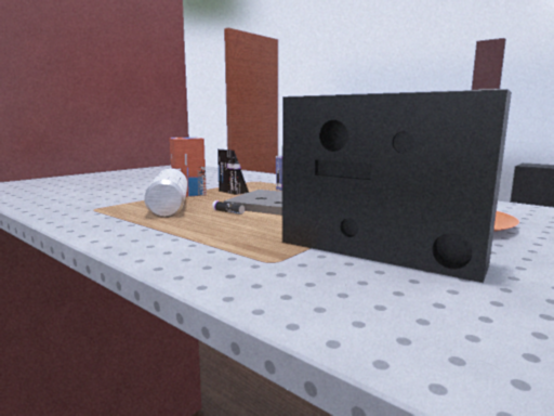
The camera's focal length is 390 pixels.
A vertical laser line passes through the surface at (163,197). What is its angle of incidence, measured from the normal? Approximately 90°.
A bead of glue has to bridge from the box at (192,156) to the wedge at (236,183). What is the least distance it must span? Approximately 3 centimeters.
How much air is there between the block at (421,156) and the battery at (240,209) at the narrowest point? Approximately 12 centimeters.
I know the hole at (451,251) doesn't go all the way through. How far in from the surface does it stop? Approximately 2 centimeters.
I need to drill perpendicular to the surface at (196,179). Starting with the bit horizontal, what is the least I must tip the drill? Approximately 0°.
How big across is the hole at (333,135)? Approximately 3 centimeters.
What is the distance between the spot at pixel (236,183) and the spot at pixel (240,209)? Approximately 15 centimeters.
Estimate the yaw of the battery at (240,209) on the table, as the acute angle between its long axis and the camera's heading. Approximately 57°.
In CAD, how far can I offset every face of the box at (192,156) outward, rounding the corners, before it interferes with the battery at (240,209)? Approximately 12 centimeters.
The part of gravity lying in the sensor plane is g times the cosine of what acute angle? Approximately 13°.
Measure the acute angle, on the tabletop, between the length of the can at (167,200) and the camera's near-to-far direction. Approximately 11°.
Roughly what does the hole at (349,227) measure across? Approximately 2 centimeters.
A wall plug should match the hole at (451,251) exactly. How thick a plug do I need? Approximately 3 centimeters.
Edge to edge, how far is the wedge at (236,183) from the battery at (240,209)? Approximately 12 centimeters.
